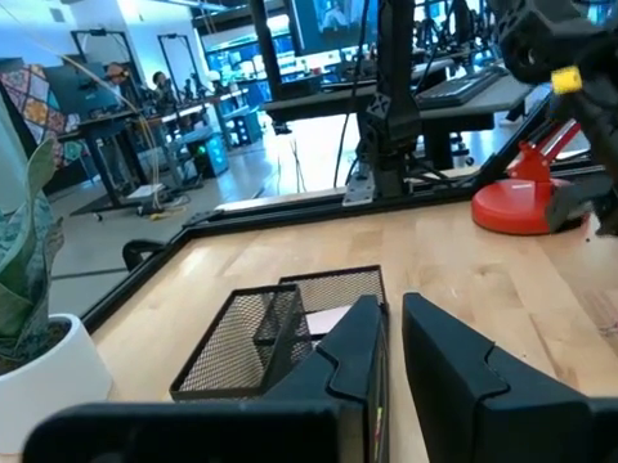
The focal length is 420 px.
What's the depth to pixel x=488, y=130? Give it in m. Format: JSON
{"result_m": 0.97}

Checking: how far is pixel x=367, y=302 from my camera right now? Give it in m. Format: JSON
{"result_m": 0.10}

Give the depth of pixel x=312, y=95 relative to the camera. Give it in m. Format: JSON
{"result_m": 1.24}

How far is pixel x=256, y=127 from me, looking through this camera? Give it in m. Format: JSON
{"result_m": 5.15}

Estimate the camera's range to pixel x=326, y=355. Give it in m. Format: JSON
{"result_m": 0.07}

What distance is pixel x=161, y=103 from the camera at? Give it in m. Format: JSON
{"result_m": 4.35}

